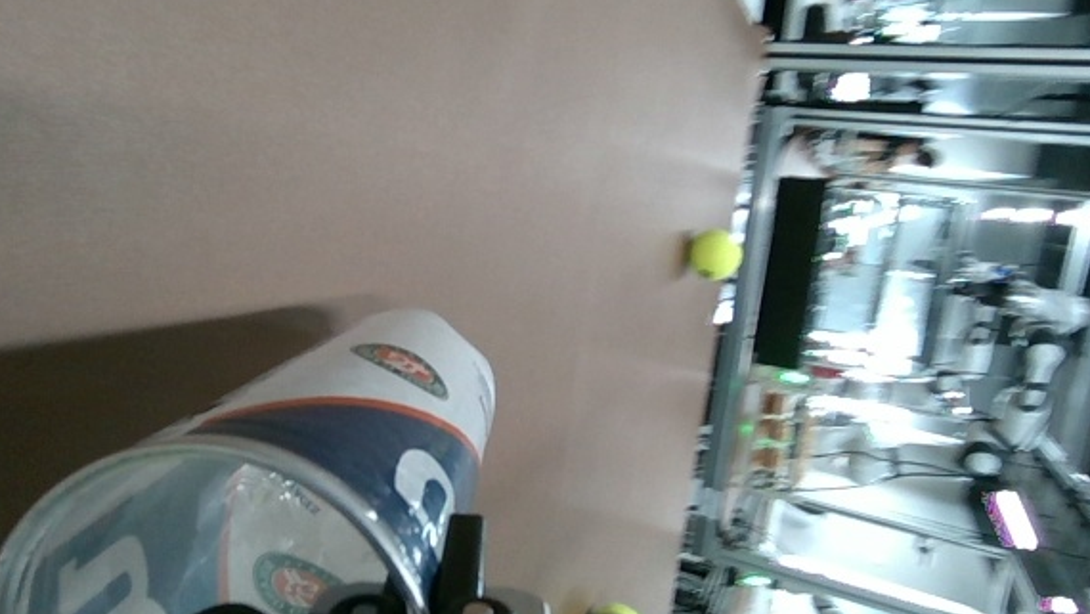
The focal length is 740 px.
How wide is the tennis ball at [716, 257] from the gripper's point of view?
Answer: 6.6 centimetres.
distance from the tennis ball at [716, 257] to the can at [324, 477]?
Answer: 88.9 centimetres.
